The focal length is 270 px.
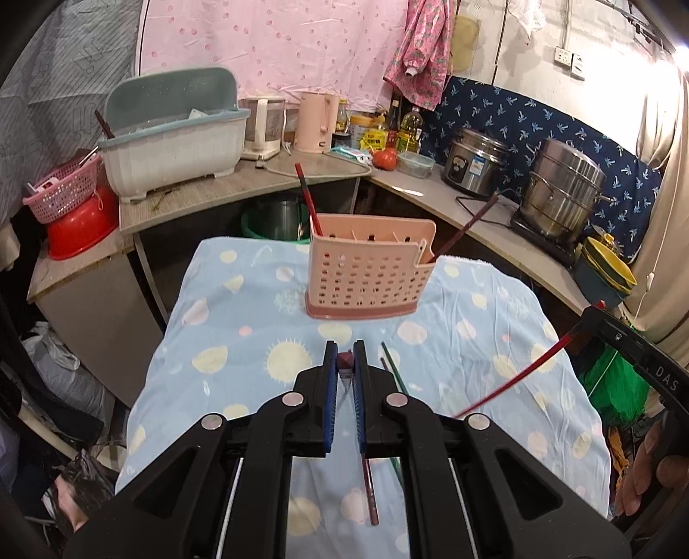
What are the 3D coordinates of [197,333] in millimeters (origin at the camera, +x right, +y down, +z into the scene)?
(-214, 79, 335)

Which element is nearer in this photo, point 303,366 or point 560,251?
point 303,366

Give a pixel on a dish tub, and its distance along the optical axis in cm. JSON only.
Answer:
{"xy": [172, 138], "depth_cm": 44.8}

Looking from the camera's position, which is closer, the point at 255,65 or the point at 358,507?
the point at 358,507

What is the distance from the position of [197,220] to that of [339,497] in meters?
0.99

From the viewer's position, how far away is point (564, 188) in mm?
581

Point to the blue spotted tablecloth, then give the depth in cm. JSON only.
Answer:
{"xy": [240, 327], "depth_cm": 36.1}

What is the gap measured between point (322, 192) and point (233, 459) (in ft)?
3.43

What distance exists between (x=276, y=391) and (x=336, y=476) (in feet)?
0.41

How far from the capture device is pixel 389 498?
0.21 meters

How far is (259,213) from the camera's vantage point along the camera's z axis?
893mm

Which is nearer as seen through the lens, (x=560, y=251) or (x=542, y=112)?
(x=560, y=251)

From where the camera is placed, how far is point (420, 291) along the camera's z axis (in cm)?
41.7

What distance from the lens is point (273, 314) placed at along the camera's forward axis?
1.291 ft

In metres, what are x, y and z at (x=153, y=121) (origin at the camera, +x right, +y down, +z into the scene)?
(-0.583, -0.481, 0.540)

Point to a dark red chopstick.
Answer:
[345,360]

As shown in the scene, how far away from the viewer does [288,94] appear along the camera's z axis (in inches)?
32.90

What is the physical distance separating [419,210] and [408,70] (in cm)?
70.4

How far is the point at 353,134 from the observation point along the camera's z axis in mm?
1054

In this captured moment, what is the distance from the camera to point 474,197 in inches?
37.70

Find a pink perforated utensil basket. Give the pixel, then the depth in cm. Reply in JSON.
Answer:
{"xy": [368, 275], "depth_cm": 36.3}
